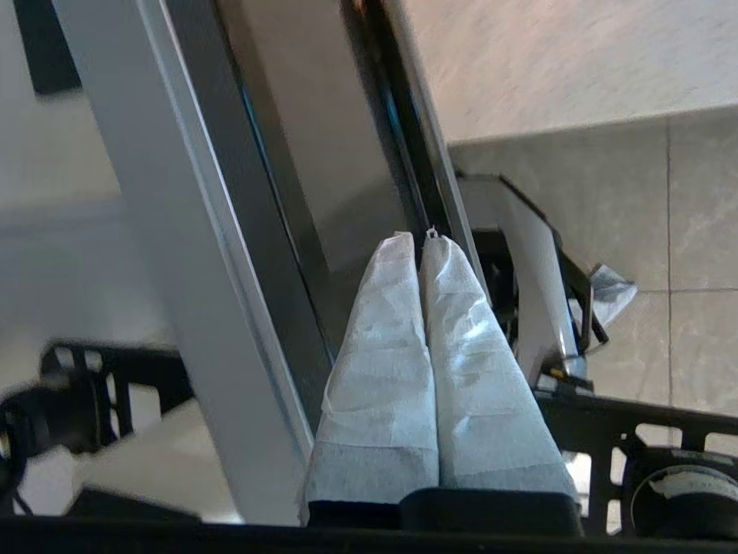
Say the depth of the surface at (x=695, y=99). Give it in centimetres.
32.0 centimetres.
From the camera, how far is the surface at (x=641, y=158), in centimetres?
96.8 centimetres.
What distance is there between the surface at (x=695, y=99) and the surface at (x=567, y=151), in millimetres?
730 millimetres.
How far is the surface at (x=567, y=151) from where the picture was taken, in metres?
1.010 metres.
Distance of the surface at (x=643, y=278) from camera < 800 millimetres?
No.
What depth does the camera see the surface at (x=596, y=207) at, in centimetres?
101.3 centimetres.
